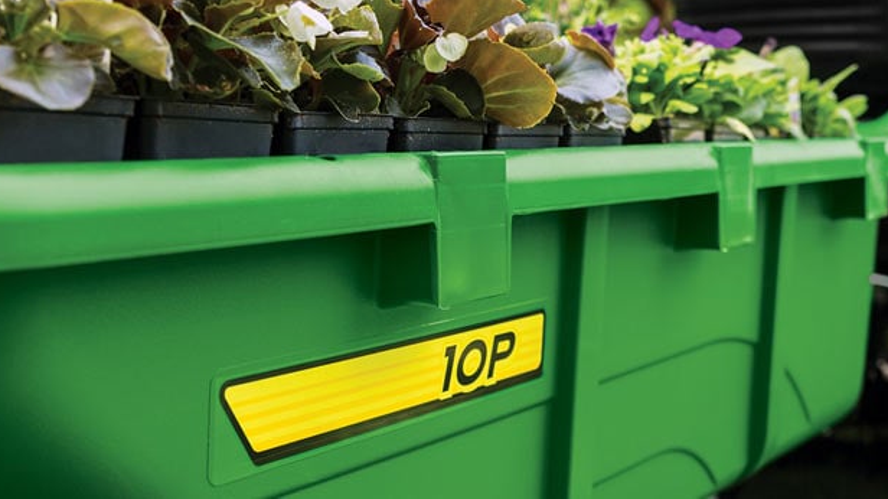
Input: Distance of the molded cart bracket at pixel (453, 237) relative to the yellow decal at pixel (379, 385)? Measure in centimeters. Reply in plain English.
Output: A string stretched from the yellow decal at pixel (379, 385) to the molded cart bracket at pixel (453, 237) would measure 9.0cm.
